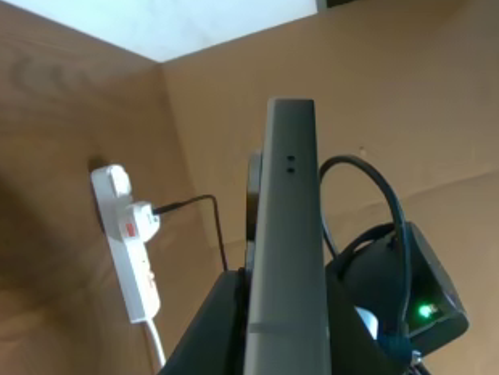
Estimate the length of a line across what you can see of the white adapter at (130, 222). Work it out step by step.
Physical size ≈ 20.7 cm
Opposite edges: (114, 165), (156, 312)
Apparent size = √((156 - 114)² + (312 - 165)²) = 153 px
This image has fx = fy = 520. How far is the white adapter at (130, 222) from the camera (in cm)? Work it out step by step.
Distance = focal length · physical size / apparent size = 520 · 20.7 / 153 = 70.4 cm
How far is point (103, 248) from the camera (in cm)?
66.8
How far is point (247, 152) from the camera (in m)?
1.106
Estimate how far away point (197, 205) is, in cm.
110.9
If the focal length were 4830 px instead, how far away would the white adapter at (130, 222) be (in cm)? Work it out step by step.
Distance = focal length · physical size / apparent size = 4830 · 20.7 / 153 = 653.5 cm
